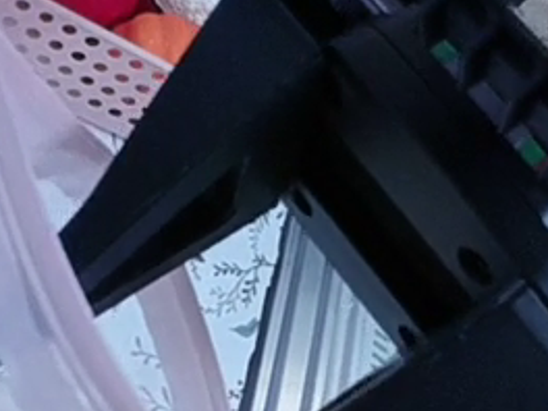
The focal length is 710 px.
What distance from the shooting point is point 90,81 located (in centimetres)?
39.9

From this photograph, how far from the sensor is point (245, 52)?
0.114m

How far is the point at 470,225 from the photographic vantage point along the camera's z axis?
0.356 ft

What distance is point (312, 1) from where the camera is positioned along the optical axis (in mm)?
134

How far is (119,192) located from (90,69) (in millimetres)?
294

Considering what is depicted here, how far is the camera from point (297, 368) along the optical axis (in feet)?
1.568

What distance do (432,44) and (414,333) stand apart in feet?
0.208

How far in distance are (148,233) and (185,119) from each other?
0.021m

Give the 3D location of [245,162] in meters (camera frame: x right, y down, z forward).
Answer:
(-0.005, -0.008, 0.128)

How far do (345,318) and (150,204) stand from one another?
0.437 metres

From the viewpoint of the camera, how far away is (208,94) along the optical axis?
4.50 inches

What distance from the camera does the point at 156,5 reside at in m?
0.458

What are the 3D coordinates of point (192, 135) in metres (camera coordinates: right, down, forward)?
(-0.013, -0.011, 0.114)

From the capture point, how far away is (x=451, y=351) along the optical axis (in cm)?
10.3

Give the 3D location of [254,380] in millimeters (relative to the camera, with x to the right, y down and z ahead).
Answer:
(-13, 112, 445)

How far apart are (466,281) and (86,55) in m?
0.311

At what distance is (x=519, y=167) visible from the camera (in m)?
0.109
